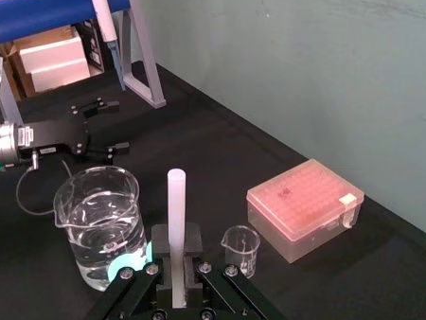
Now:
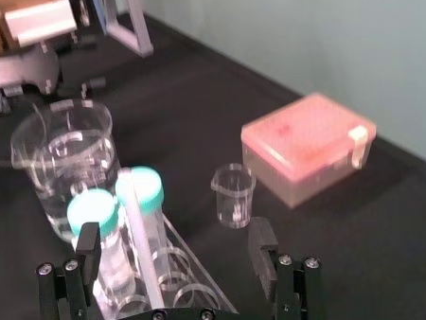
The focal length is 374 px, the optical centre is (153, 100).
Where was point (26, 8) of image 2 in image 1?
[40, 44]
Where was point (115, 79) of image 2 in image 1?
[131, 130]
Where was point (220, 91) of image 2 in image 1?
[227, 147]
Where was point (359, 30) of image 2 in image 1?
[353, 89]
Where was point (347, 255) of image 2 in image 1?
[338, 309]
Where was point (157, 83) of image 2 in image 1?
[170, 137]
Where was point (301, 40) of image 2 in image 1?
[301, 92]
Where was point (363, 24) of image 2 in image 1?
[357, 83]
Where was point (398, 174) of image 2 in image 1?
[383, 235]
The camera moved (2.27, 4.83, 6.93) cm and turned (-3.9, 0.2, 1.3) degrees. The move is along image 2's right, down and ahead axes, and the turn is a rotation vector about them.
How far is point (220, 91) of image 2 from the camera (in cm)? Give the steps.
Match in image 1: (227, 147)
Lens distortion: small
With the camera's turn undone = (227, 147) rotated by (3.9, -0.2, -1.3) degrees = (226, 120)
Disparity in y = 120 - 91 = 29 px
Pixels from centre = 120 - 100 = 20 px
Depth = (focal length * move down - pixels from centre * move ahead) / disparity = (374 * 4.83 - 20 * 6.93) / 29 = (1806.42 - 138.6) / 29 = 1667.82 / 29 = 57.5 cm
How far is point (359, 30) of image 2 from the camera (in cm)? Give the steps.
Match in image 1: (353, 89)
Lens distortion: small
With the camera's turn undone = (353, 89) rotated by (3.9, -0.2, -1.3) degrees = (352, 59)
Disparity in y = 59 - 30 = 29 px
Pixels from centre = 59 - 100 = -41 px
Depth = (focal length * move down - pixels from centre * move ahead) / disparity = (374 * 4.83 - (-41) * 6.93) / 29 = (1806.42 - (-284.13)) / 29 = 2090.55 / 29 = 72.1 cm
